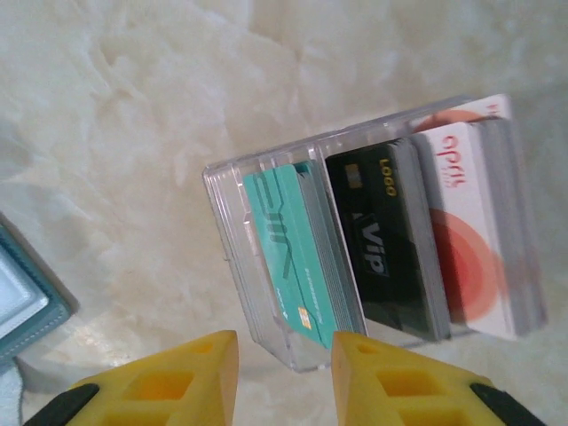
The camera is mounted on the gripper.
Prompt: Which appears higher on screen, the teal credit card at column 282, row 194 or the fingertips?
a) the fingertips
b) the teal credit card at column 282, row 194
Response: b

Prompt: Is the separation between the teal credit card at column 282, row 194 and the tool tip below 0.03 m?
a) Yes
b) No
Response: b

